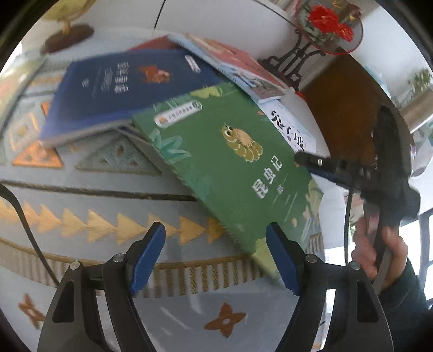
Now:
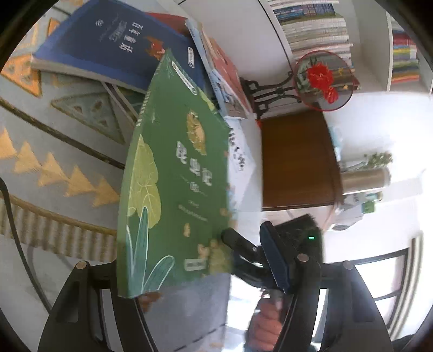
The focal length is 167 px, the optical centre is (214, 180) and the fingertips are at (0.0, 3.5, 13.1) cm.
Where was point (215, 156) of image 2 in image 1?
[272, 148]
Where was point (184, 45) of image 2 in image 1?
[179, 57]
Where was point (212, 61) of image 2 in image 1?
[217, 57]
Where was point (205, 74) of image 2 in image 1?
[215, 70]
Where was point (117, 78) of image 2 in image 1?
[127, 118]
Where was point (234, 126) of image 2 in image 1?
[274, 107]
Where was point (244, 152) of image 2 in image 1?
[298, 130]
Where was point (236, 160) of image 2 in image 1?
[293, 141]
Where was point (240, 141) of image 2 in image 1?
[288, 120]
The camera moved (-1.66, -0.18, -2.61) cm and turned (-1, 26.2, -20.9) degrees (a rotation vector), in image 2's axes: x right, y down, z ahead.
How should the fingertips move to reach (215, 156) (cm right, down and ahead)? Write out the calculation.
In image 1: (272, 148)
Lens distortion: too large to triangulate
Depth ≈ 19.6 cm
Right of the camera = (x - centre x) × depth / focal length = (215 - 214) × 19.6 / 167 = 0.1 cm
Down from the camera = (y - centre y) × depth / focal length = (156 - 180) × 19.6 / 167 = -2.8 cm
Offset = (right, down, depth) - fingertips = (0.1, -2.8, 19.6) - (0.0, 3.5, 13.1) = (0.1, -6.3, 6.5) cm
Would the fingertips close on that exact spot? no
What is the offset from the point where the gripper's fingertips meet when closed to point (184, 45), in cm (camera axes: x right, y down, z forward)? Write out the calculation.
In image 1: (179, 57)
Lens distortion: too large to triangulate
Depth ≈ 19.8 cm
Right of the camera ≈ -4.9 cm
Down from the camera ≈ -21.6 cm
Offset = (right, down, depth) - fingertips = (-4.9, -21.6, 19.8) - (0.0, 3.5, 13.1) = (-4.9, -25.1, 6.7) cm
Would the fingertips close on that exact spot? no
